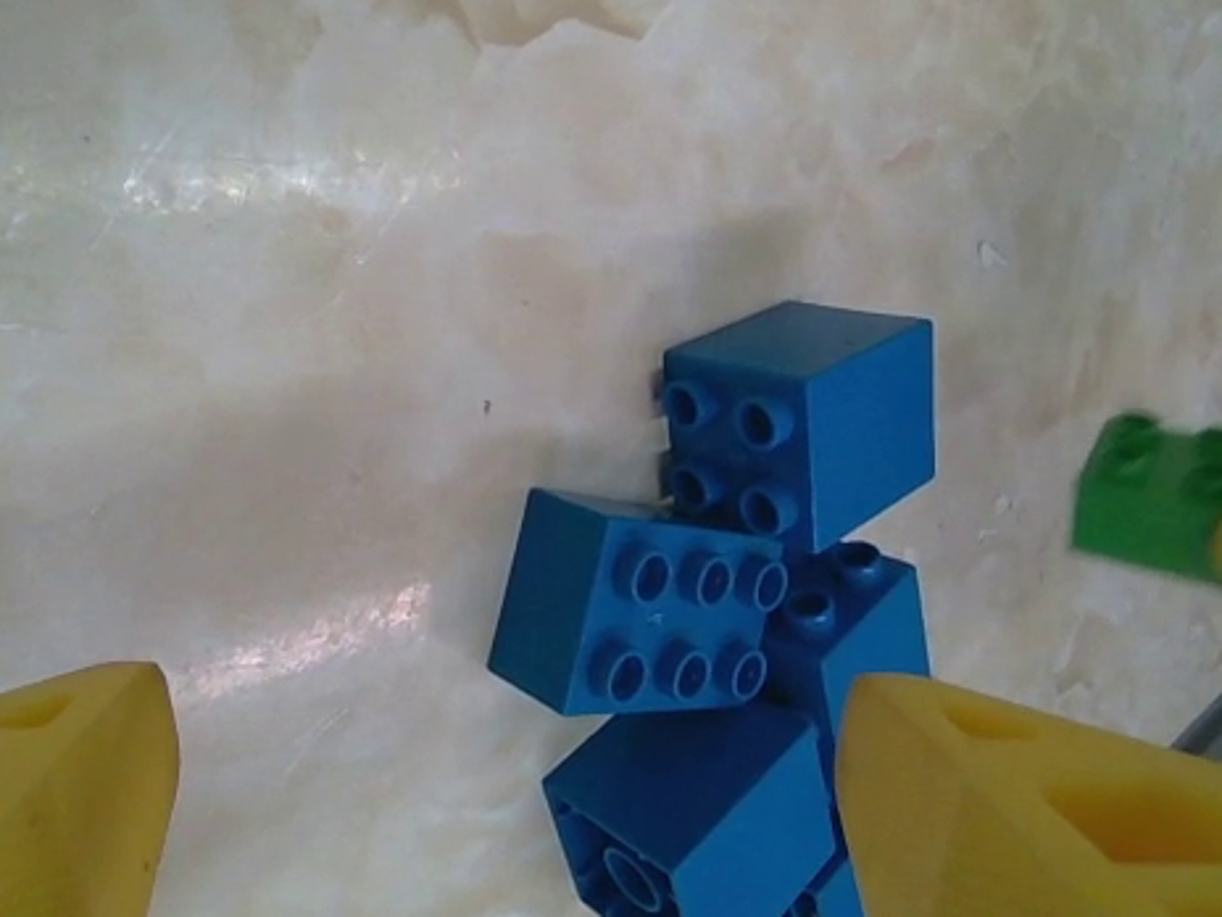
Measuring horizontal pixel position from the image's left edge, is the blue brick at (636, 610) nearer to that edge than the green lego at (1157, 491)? yes
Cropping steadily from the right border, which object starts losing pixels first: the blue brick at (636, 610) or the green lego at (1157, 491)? the green lego
